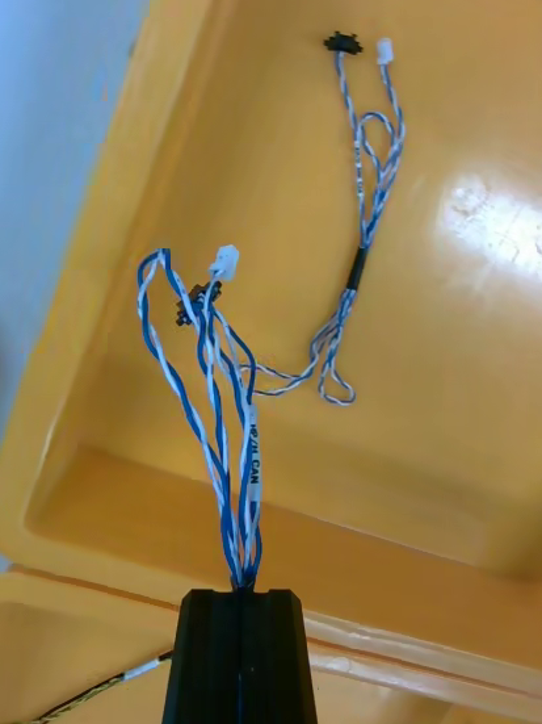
Judging by eye, the spot at <421, 238> is 23.8 centimetres from the camera.
Comparing the spot at <339, 371> and the spot at <82, 300>, the more distant object is the spot at <339, 371>.
Measured from the camera, the spot at <386, 59> is 20.8 centimetres away.
The depth at the spot at <427, 302> is 25.0 centimetres.
The image puts the spot at <432, 628> at a depth of 25.2 centimetres.
The camera is separated from the spot at <471, 294> by 25.2 centimetres.
The spot at <471, 294> and the spot at <386, 59> are 11.1 centimetres apart.
